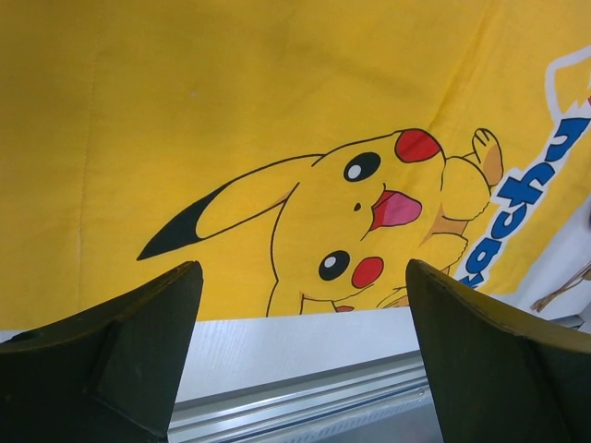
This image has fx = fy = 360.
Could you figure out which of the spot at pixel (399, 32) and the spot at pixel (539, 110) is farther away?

The spot at pixel (539, 110).

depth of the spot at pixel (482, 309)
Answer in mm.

91 mm.

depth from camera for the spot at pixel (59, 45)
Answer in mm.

152 mm.

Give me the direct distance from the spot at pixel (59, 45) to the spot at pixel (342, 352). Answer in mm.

364 mm.

